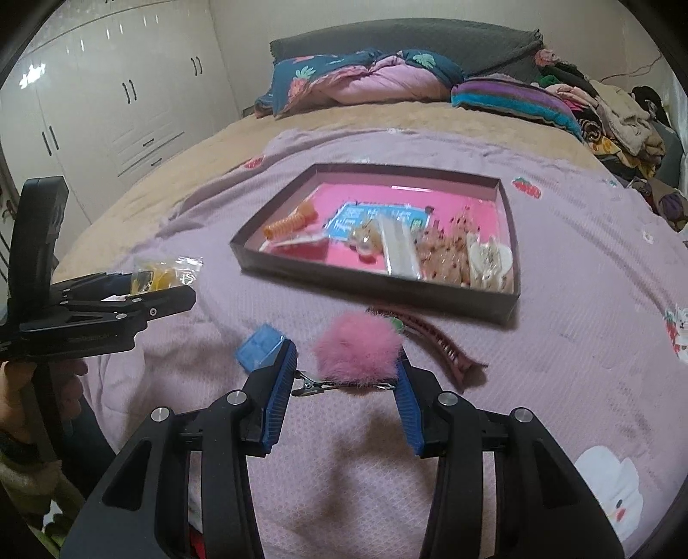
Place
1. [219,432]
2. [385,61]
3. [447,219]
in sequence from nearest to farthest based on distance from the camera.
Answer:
[219,432]
[447,219]
[385,61]

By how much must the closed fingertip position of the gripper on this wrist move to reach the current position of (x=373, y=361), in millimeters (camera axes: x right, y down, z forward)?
(11, -6, -30)

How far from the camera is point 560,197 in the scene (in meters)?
0.316

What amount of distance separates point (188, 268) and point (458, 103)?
3.884 ft

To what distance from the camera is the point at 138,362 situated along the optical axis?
232 millimetres

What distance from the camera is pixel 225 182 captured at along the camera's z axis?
18.98 inches

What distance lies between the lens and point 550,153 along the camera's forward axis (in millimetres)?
479

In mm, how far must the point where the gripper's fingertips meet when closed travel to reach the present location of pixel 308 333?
105

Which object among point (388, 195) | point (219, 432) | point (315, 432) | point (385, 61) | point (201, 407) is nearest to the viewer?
point (219, 432)

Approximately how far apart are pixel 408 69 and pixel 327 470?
4.665 feet

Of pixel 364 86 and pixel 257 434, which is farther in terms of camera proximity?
pixel 364 86

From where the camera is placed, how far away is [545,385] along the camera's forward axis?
0.151 meters

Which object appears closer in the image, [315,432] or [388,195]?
[315,432]

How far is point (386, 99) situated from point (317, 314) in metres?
1.234

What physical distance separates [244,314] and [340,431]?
0.152m

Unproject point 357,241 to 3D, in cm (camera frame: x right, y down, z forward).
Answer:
(1.7, -4.5, 28.2)

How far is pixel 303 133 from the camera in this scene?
649 mm

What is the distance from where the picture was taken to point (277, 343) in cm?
20.3

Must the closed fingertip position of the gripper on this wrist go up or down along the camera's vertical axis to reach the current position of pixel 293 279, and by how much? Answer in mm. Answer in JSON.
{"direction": "up", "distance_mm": 40}

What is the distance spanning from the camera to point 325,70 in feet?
3.167

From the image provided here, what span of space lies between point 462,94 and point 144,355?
1.305 m

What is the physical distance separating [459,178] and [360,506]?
40.1cm

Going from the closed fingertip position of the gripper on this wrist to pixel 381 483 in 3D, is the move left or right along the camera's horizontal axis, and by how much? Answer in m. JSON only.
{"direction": "right", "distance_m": 0.025}

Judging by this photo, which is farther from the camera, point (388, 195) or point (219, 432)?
point (388, 195)

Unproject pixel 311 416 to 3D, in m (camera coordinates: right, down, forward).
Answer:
(-0.022, 0.099, 0.176)

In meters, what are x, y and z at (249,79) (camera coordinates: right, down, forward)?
(-0.944, -2.079, 1.981)

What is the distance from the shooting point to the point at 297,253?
30.6cm
